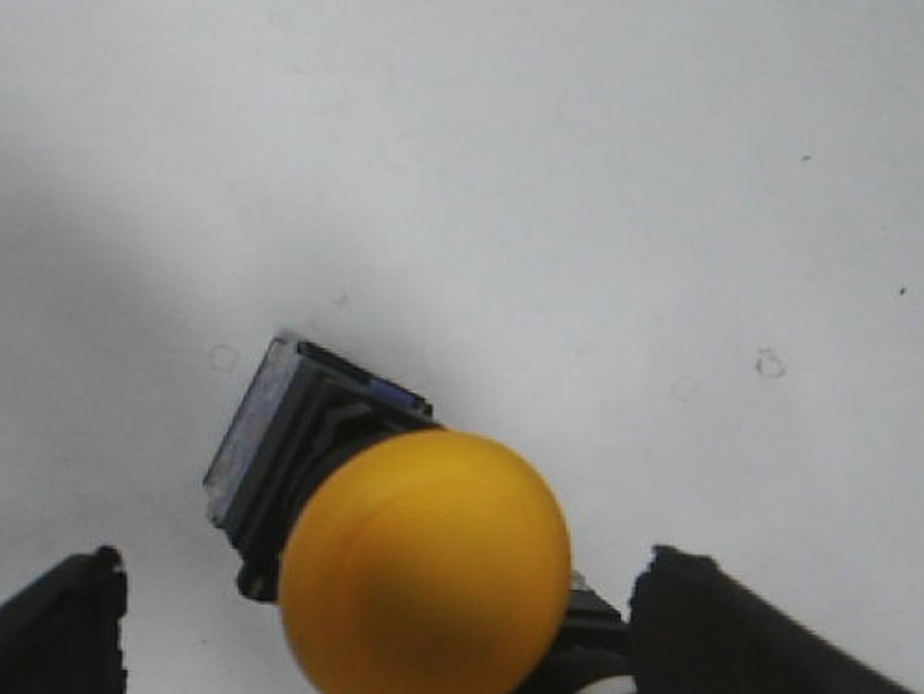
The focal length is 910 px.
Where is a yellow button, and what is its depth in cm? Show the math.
Position in the image: (428, 553)
Endpoints: (292, 646), (560, 512)
Size in the image = √((560 - 292)² + (646 - 512)²) = 300 px
Actual size ≈ 3.8 cm
Depth = focal length · actual size / size in the image = 910 · 3.8 / 300 = 11.5 cm
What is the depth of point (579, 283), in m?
0.198
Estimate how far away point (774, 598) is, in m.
0.232
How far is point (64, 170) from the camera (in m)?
0.162
